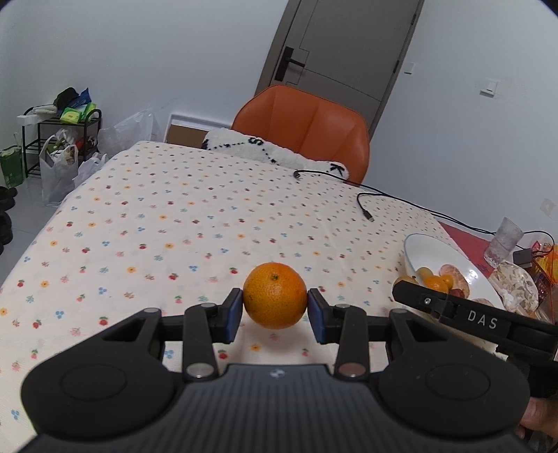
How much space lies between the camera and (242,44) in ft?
4.080

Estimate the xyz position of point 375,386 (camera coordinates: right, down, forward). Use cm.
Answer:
(2.5, 3.8, 5.3)

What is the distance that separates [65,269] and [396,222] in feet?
1.689

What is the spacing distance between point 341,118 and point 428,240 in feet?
2.028

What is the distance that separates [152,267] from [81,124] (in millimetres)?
1566

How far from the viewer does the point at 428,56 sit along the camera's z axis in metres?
1.124

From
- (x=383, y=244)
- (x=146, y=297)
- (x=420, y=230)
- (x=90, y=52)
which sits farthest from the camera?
(x=90, y=52)

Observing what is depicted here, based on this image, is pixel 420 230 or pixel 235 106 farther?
pixel 235 106

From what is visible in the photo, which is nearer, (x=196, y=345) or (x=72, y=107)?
(x=196, y=345)

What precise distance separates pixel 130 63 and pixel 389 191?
1798 millimetres

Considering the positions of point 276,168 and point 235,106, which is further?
point 235,106

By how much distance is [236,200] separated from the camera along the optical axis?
340 mm

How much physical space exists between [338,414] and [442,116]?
4.892ft

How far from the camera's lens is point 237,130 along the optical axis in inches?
31.47

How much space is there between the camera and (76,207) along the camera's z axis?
0.221m

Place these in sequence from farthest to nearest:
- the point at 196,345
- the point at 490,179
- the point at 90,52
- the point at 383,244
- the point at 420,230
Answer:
the point at 90,52, the point at 490,179, the point at 420,230, the point at 383,244, the point at 196,345

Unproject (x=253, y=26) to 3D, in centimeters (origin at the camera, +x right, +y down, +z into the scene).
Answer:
(-13.9, -123.4, 118.1)

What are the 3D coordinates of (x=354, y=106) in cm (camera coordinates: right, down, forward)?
(52.5, -86.0, 155.2)

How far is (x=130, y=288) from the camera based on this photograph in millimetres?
176

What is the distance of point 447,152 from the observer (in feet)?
3.405

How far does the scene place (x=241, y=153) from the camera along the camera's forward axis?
2.436ft

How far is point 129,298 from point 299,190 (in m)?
0.329

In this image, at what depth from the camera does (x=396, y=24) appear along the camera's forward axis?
1201 millimetres
